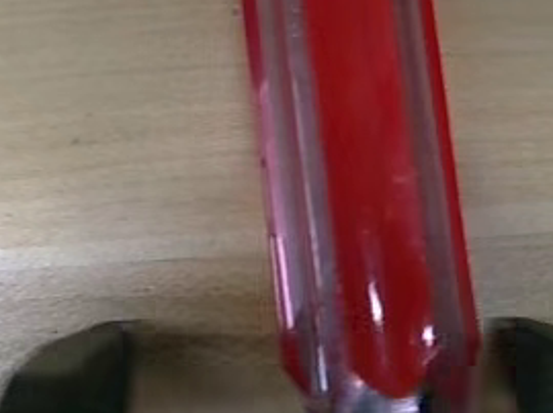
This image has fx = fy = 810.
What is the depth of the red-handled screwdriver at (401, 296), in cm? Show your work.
Real size ≈ 2.2 cm
Endpoints: (279, 310), (472, 288)
Size in the image = √((472 − 279)² + (310 − 288)²) = 194 px
Distance = focal length × real size / size in the image = 810 × 2.2 / 194 = 9.2 cm
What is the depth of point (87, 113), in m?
0.109
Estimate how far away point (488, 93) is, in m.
0.110
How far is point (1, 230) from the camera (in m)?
0.108
